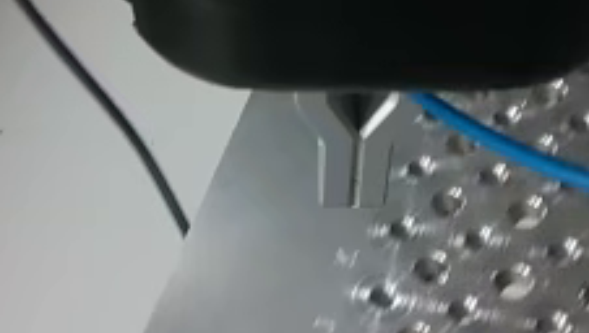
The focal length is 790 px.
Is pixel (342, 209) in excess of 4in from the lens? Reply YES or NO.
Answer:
YES
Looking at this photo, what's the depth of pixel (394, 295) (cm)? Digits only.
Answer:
19.8
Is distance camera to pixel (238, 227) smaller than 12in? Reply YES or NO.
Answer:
YES
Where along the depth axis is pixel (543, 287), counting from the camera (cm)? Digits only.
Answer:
18.8
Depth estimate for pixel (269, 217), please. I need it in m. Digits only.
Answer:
0.223
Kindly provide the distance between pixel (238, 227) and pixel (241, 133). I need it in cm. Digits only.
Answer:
3.5
